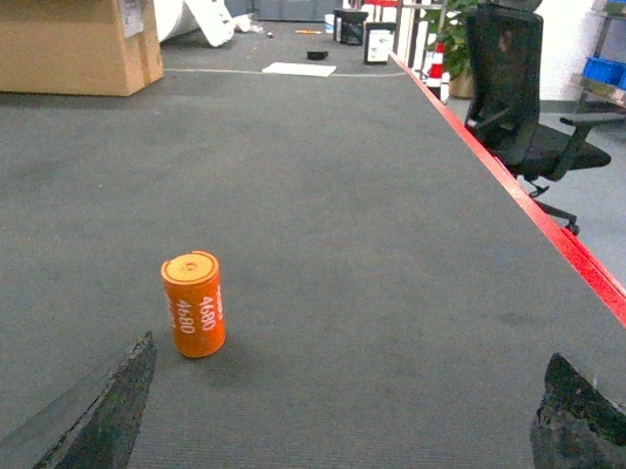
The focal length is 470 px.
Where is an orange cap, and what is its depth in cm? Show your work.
Position in the image: (192, 304)
Edges: (187, 253), (207, 356)
Size in pixels = √((207 - 187)² + (356 - 253)²) = 105 px
Actual size ≈ 8.9 cm
Depth = focal length × actual size / size in pixels = 470 × 8.9 / 105 = 39.8 cm
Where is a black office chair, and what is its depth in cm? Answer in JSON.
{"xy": [522, 85], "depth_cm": 176.8}
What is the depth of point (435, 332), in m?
0.44
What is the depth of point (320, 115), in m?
1.06
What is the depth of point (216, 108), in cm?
109.1
